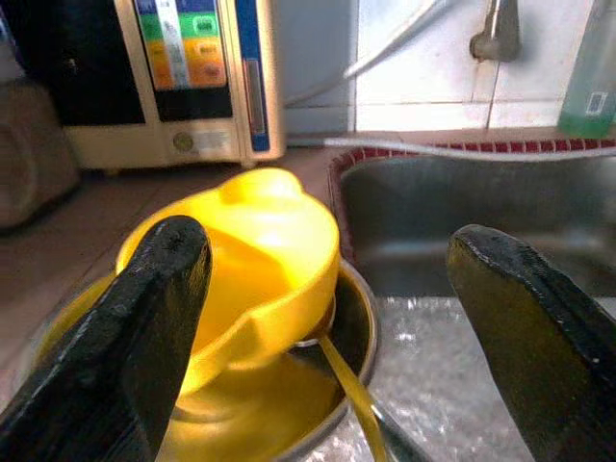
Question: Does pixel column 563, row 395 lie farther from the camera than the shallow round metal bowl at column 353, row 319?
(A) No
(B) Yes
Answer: A

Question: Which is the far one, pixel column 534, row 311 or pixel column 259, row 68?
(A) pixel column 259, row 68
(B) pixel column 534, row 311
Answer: A

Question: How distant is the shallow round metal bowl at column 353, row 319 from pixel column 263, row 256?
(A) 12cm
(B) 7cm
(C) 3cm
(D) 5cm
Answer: B

